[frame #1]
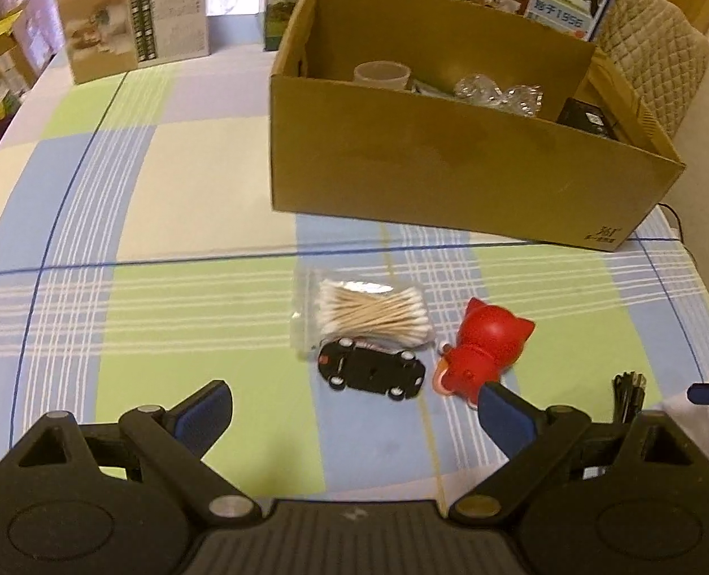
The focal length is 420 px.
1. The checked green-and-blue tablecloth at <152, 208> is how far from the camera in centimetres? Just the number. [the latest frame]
31.7
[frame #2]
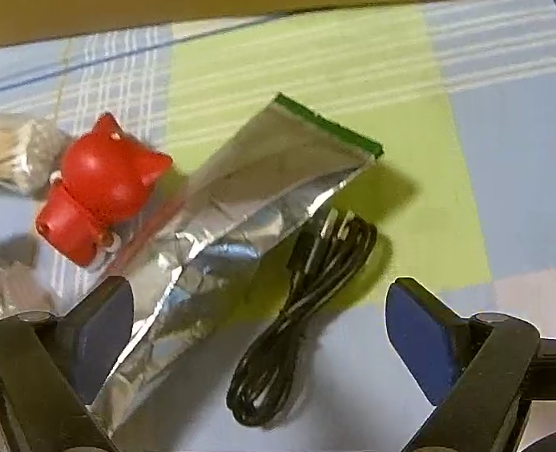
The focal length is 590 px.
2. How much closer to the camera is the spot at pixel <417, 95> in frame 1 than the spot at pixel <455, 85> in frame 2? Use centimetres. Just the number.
4.3
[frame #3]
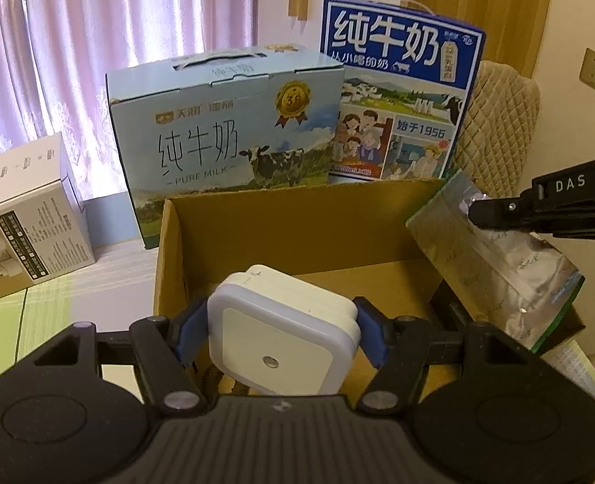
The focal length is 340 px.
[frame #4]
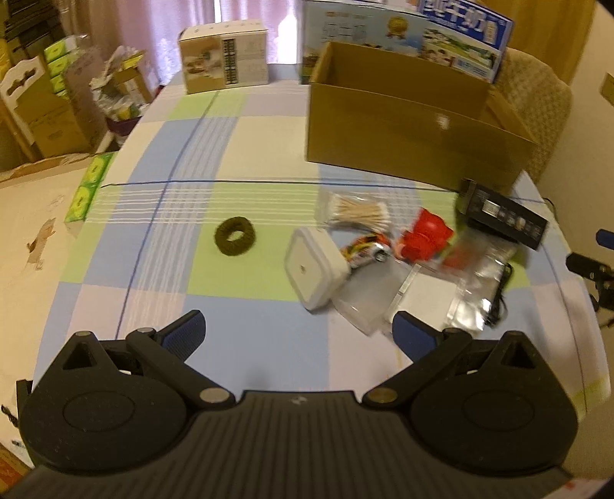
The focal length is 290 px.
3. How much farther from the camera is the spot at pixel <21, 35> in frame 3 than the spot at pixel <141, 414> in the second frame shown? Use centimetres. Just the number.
43.3
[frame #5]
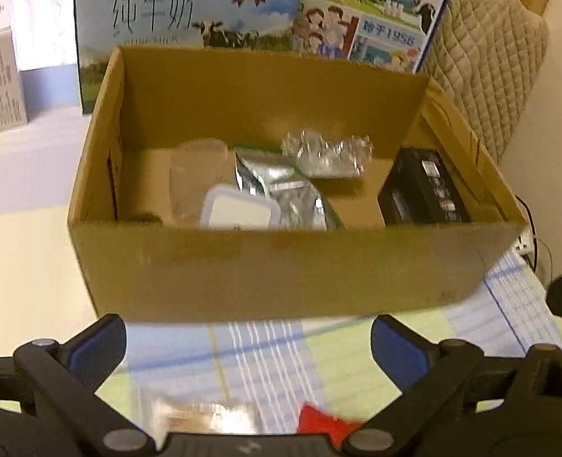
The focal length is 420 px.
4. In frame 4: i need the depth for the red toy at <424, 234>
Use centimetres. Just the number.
29.8
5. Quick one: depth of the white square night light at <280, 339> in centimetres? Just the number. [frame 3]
12.0
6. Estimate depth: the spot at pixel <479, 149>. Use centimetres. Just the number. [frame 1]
26.7
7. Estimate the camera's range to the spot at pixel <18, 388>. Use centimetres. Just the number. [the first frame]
22.1
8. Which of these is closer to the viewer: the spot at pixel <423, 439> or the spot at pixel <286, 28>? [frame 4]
spot at pixel <423, 439>
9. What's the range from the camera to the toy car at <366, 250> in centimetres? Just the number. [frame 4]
27.4
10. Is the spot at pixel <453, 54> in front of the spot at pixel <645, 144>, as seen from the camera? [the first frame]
no
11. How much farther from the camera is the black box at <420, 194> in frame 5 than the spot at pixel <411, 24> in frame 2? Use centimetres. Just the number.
6.8
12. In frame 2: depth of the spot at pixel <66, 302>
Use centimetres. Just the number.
27.9
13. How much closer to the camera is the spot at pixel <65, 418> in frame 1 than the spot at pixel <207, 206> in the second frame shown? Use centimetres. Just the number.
14.3
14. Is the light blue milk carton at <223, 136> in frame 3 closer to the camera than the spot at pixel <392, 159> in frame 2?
no
